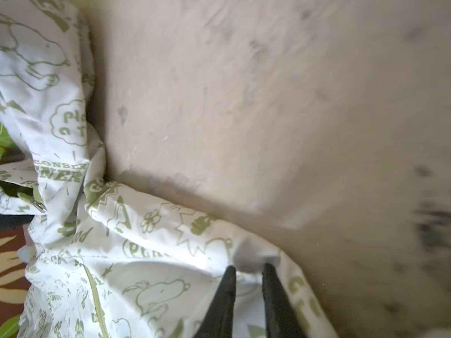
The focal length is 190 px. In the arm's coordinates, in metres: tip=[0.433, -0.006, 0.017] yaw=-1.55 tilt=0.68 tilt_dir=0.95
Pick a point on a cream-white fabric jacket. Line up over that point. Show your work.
Cream-white fabric jacket: at (124, 263)
Where the gripper would land: (249, 276)
Offset right in the image ≈ -0.119 m
Offset up in the image ≈ -0.029 m, ignoring height (the point only appears above the landing spot because of the viewpoint)
Image right, in the arm's axes = (cos(yaw), sin(yaw)) = (cos(-1.55), sin(-1.55)) = (0.021, -1.000)
Image up, in the arm's axes = (-sin(yaw), cos(yaw)) = (1.000, 0.021)
Move = offset right · image right + offset up · image up = -0.119 · (0.021, -1.000) + (-0.029) · (1.000, 0.021) = (-0.031, 0.118) m
New position = tip + move = (0.433, -0.006) + (-0.031, 0.118) = (0.402, 0.112) m
Distance to move = √((-0.031)² + 0.118²) = 0.122 m
Lined up before the move (within 0.02 m)? 0.122 ≥ 0.02, so no
